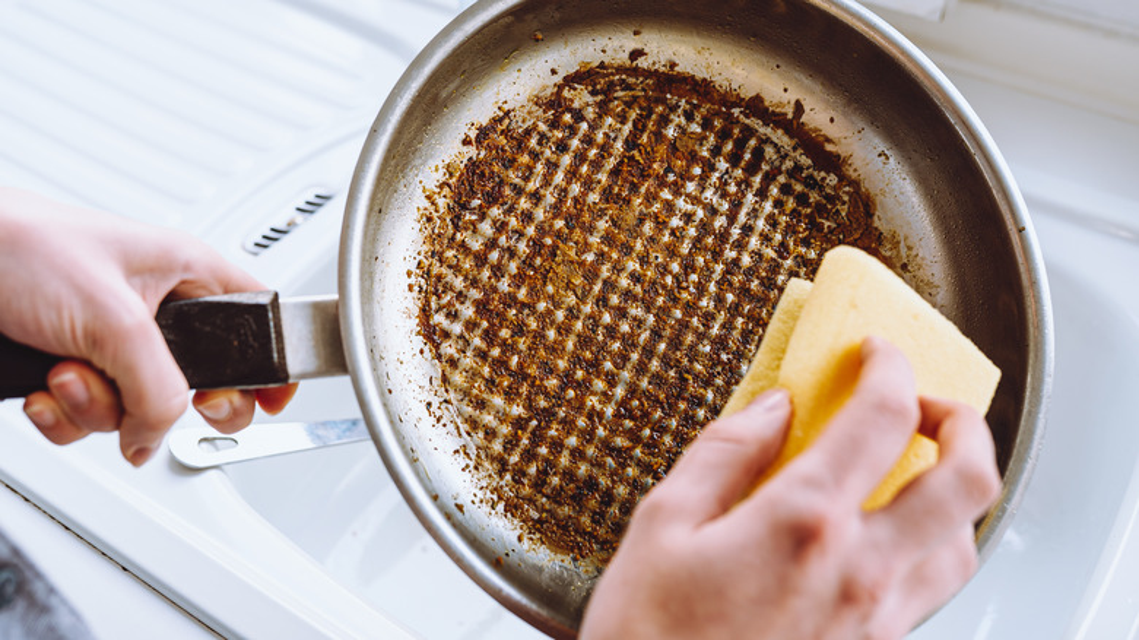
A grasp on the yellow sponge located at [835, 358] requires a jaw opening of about 8.1 centimeters.
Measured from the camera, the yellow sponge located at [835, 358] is 29.4 centimeters away.
